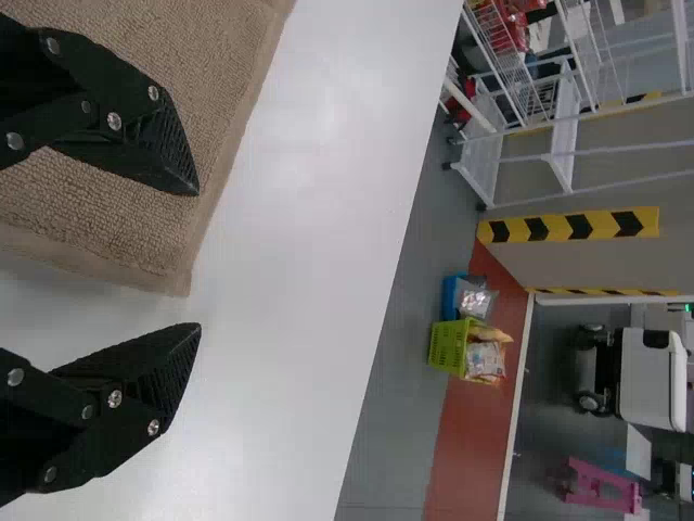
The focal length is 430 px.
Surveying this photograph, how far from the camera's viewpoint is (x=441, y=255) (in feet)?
6.519

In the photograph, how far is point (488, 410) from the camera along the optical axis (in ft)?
7.634

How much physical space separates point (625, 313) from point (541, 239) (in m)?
3.726

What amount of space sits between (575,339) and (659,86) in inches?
87.64

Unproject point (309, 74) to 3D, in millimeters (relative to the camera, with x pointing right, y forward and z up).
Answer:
(-30, 300, 130)

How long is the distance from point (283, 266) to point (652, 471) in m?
8.206

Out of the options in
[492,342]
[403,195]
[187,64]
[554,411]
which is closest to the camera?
[187,64]

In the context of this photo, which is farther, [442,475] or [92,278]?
[442,475]

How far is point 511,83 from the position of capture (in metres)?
1.788

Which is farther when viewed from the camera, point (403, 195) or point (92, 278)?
point (403, 195)

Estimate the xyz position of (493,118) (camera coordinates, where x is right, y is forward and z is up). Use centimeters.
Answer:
(75.0, 225.1, 73.7)

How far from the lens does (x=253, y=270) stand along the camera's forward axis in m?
0.261

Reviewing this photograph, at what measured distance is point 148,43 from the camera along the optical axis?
0.216 meters

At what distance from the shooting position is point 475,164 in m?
2.089

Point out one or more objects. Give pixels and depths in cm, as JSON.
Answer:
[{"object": "towel", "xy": [131, 228], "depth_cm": 20.8}]

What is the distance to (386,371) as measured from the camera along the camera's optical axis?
165.8 cm

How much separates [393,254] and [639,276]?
227.6cm

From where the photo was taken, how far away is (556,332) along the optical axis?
126.18 inches
